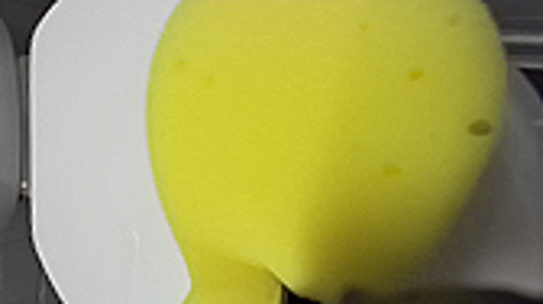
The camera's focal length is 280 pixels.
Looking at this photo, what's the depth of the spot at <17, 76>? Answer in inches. 16.5 in from the camera.
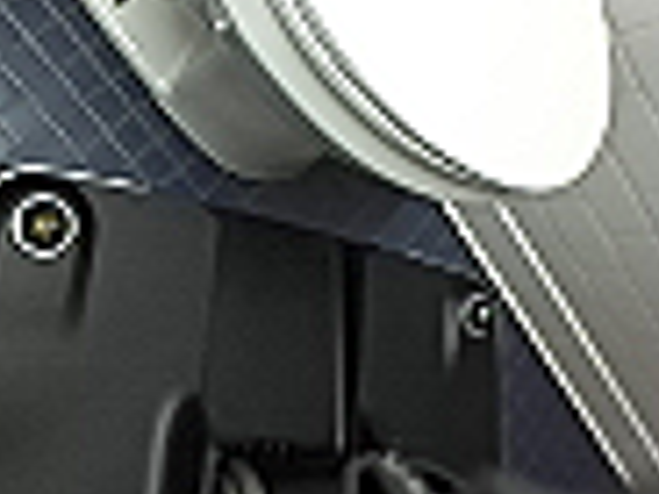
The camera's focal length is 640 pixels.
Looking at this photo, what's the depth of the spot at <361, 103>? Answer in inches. 20.8 in from the camera.
